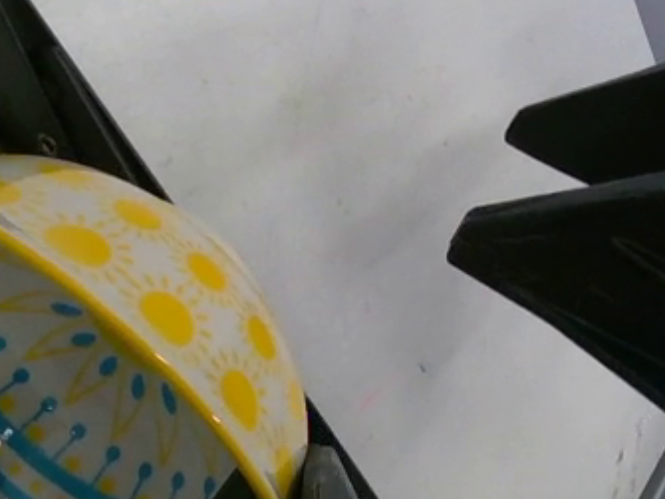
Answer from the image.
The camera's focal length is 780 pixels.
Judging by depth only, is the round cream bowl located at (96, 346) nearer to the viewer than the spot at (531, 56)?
yep
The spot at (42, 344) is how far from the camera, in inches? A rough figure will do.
7 inches
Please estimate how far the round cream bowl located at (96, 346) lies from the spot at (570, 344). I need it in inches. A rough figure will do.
11 inches
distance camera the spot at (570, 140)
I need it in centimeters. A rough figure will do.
25 centimeters
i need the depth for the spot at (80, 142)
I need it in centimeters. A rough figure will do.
16 centimeters
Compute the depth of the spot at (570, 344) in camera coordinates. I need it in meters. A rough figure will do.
0.40 meters
